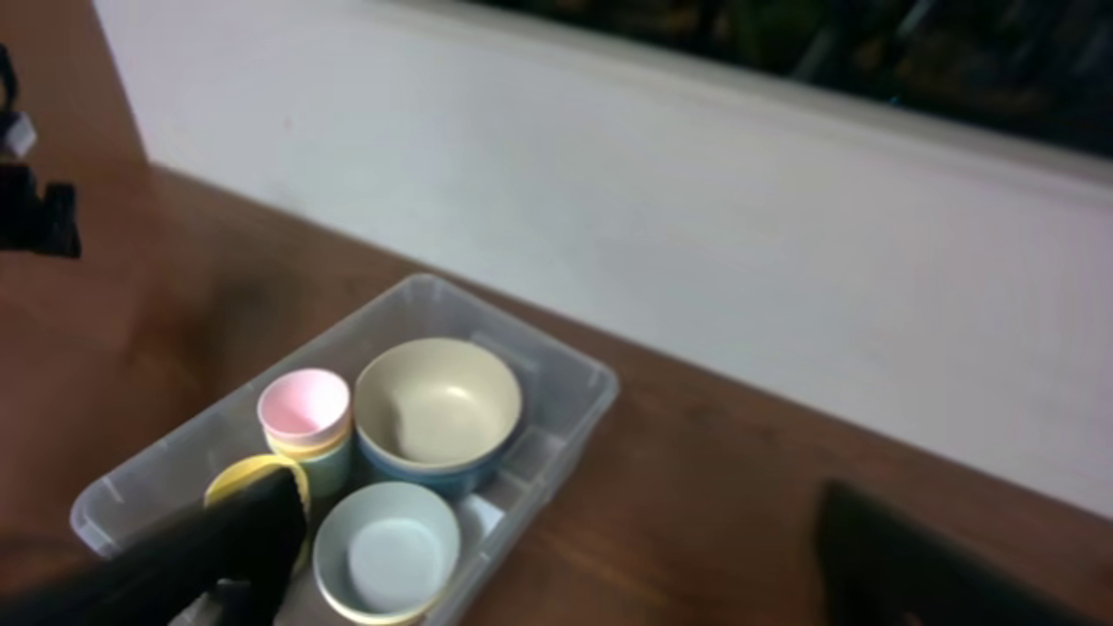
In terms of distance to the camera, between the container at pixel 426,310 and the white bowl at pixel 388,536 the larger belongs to the container.
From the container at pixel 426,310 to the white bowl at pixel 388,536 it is 27 centimetres.
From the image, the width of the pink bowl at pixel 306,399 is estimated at 8 centimetres.
